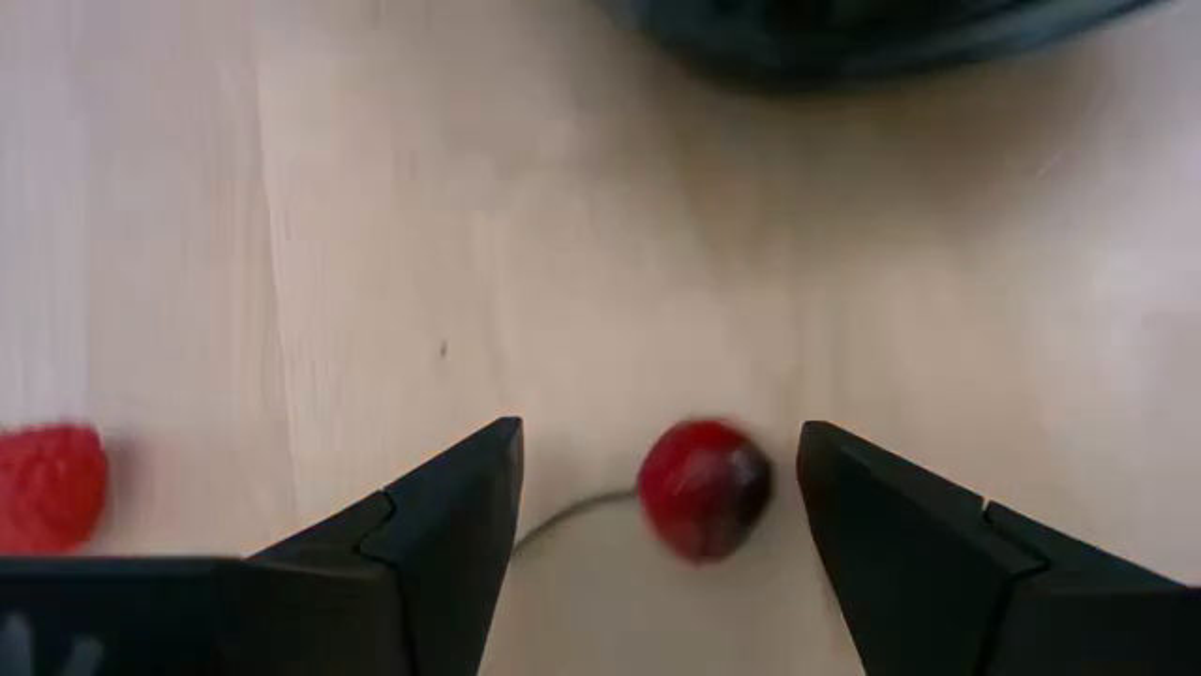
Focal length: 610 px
Question: Measure the width of the dark red berry from the image.
(a) 25 mm (b) 56 mm
Answer: a

Question: For this image, determine the depth of the dark red berry.
(a) 112 mm (b) 71 mm (c) 44 mm
Answer: a

Question: Length of the straight line joining the dark red berry near (x=700, y=491) and the raspberry near (x=45, y=483)?
(a) 227 mm (b) 132 mm (c) 389 mm (d) 77 mm
Answer: b

Question: From this vantage point, how far off is the raspberry?
(a) 264 mm (b) 123 mm
Answer: b

